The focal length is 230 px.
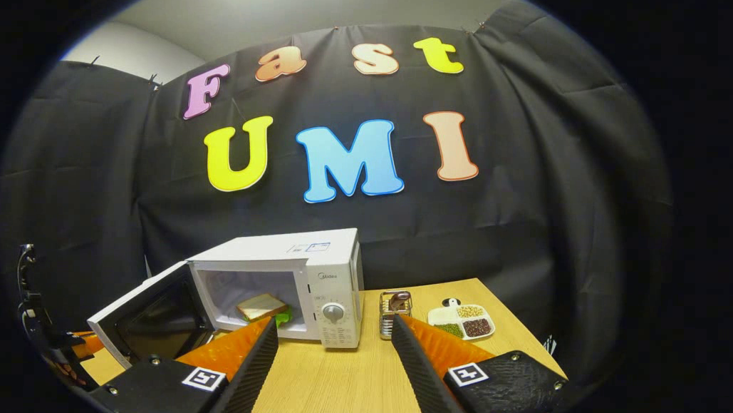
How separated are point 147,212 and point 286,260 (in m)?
1.010

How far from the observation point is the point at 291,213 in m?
0.787

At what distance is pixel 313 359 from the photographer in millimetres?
371

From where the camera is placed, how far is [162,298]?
29.2 centimetres

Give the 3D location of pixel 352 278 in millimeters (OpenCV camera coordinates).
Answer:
(-24, 152, 406)

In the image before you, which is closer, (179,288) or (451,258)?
(179,288)

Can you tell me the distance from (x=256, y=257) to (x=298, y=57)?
95.2cm

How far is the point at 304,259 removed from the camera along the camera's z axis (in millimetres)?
415

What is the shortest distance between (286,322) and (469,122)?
0.968 meters

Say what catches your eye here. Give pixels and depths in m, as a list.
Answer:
- food (259, 307): 0.477 m
- microwave (302, 277): 0.418 m

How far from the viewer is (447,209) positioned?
781 mm

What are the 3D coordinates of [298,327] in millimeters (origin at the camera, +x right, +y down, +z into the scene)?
(-151, 317, 444)

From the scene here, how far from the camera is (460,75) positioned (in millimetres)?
776

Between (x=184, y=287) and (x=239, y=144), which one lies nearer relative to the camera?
(x=184, y=287)

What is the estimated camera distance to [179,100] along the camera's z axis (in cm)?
75.1

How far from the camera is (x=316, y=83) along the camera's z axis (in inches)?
30.84

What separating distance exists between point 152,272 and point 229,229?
634 mm
